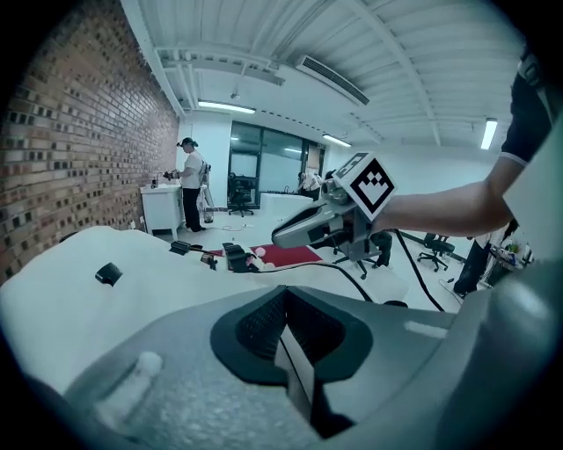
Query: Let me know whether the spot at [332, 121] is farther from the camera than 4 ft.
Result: Yes.
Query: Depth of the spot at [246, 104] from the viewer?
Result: From the viewpoint of this photo, the spot at [246, 104] is 8 ft away.
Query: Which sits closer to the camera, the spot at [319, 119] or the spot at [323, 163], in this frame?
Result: Between the spot at [319, 119] and the spot at [323, 163], the one more in the foreground is the spot at [319, 119].
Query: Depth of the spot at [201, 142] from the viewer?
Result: The camera depth at the spot at [201, 142] is 9 ft.
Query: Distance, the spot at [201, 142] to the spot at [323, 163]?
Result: A string stretched from the spot at [201, 142] to the spot at [323, 163] would measure 13 ft.
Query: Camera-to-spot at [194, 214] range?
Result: The distance from the camera to the spot at [194, 214] is 7 ft.
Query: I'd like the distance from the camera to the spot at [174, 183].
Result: The camera depth at the spot at [174, 183] is 8 ft.
